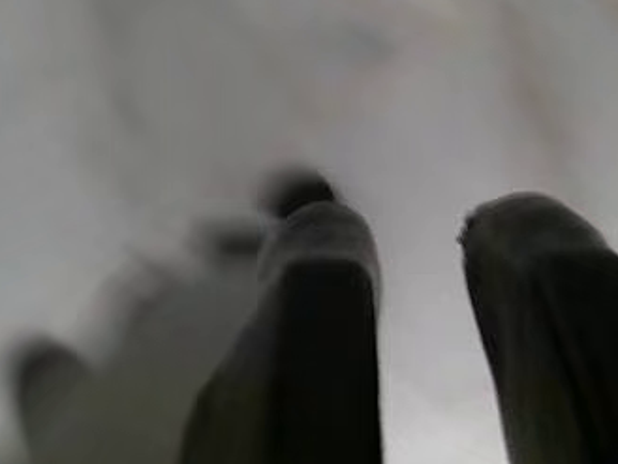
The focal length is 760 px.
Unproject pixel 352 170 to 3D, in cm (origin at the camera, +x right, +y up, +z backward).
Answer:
(3.6, 5.2, -62.3)

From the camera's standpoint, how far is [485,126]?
0.612 m

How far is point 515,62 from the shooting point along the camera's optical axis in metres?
0.606

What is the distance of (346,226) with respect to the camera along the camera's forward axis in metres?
0.098

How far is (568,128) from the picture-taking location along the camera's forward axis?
0.607 meters

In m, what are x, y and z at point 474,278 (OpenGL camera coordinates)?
(0.021, -0.006, -0.096)

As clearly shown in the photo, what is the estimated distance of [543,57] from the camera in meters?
0.604

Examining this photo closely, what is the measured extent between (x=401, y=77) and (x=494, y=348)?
54.9 cm

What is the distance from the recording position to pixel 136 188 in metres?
0.642

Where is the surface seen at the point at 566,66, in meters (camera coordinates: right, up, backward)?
(0.209, 0.134, -0.603)

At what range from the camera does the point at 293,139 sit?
0.626 meters

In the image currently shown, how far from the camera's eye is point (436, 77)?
612mm

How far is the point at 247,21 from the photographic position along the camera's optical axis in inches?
24.49
